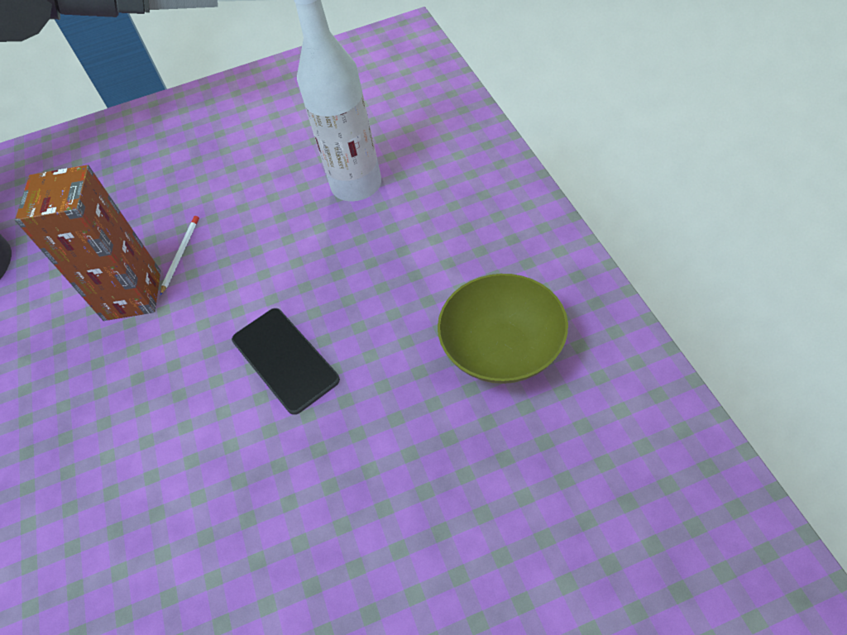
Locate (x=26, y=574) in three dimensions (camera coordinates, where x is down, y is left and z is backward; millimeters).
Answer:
(269, 416, -707)

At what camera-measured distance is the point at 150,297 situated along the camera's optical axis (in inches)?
34.86

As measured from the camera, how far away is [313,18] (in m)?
0.765

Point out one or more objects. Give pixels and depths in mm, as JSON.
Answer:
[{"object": "phone", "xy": [285, 360], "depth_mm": 814}, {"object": "pencil", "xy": [179, 254], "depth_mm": 938}]

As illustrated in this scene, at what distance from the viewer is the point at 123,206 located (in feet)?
3.340

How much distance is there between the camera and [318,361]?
80.8 cm

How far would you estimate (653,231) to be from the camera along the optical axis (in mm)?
2003

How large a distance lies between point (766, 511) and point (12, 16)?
1025mm

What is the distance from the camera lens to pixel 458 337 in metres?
0.798

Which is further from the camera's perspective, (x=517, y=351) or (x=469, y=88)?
(x=469, y=88)

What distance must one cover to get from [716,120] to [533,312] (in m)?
1.789

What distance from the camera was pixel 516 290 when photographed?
81.1 centimetres

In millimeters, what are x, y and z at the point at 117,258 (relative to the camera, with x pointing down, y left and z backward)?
(-71, 366, -810)

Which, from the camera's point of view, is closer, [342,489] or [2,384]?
[342,489]

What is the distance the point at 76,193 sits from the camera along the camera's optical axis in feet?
2.451

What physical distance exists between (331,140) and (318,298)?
207mm

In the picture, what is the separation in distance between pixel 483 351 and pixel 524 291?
0.289 ft

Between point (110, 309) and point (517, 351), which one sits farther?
point (110, 309)
